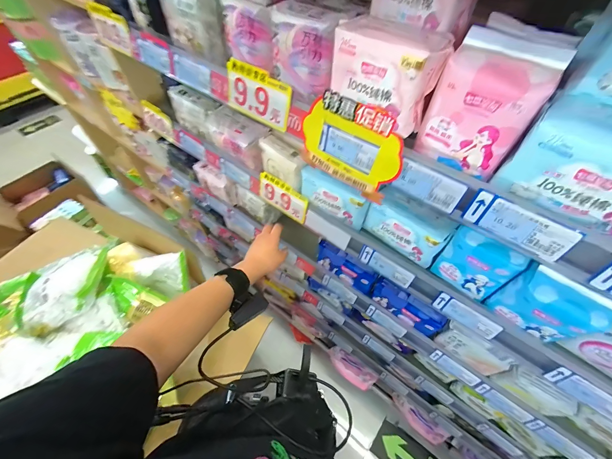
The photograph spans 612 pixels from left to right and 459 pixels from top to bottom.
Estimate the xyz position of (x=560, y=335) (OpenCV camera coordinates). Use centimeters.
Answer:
(32.3, 13.5, 34.6)

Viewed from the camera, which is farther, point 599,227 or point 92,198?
point 92,198

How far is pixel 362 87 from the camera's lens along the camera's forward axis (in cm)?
28.5

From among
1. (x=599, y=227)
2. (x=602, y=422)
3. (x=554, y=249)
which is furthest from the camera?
(x=602, y=422)

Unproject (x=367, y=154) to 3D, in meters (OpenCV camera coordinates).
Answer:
(0.075, -0.091, 0.333)

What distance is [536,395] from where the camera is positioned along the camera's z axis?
0.48 metres

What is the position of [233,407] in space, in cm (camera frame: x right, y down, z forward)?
(-10.8, 26.5, 40.7)

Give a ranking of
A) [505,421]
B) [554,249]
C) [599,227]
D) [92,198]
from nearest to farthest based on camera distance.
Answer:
[599,227] < [554,249] < [505,421] < [92,198]

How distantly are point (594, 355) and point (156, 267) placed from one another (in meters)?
0.89

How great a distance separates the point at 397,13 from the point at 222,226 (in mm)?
865

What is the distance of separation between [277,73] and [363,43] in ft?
0.47

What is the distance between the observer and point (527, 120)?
23.2 cm

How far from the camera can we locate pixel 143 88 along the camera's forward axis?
705 mm

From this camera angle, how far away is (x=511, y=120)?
0.777 ft

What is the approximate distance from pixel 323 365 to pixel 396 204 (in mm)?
1099

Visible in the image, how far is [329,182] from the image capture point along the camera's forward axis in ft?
1.51

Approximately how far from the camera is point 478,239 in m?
0.36

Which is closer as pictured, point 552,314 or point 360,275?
point 552,314

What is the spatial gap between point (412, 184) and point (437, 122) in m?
0.07

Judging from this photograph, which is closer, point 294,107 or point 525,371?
point 294,107

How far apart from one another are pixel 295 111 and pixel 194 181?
570 mm

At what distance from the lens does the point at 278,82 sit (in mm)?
362

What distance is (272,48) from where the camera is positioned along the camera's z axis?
0.35 meters
